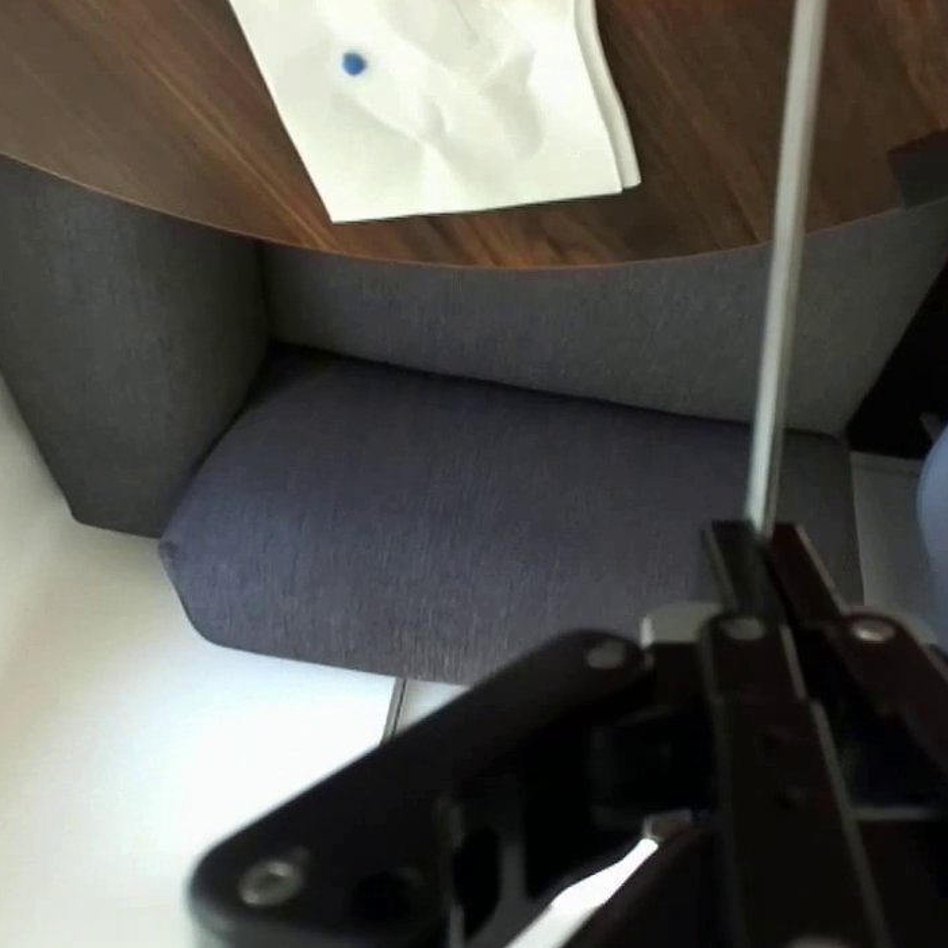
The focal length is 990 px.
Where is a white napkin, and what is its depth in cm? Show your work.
Position in the image: (472, 119)
Endpoints: (277, 106), (610, 79)
Size in the image = √((610 - 277)² + (106 - 79)²) = 334 px
True size ≈ 12.1 cm
Distance from the camera = focal length × true size / size in the image = 990 × 12.1 / 334 = 35.9 cm
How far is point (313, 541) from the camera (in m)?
1.279
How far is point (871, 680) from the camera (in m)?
0.115
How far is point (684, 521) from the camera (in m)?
1.318
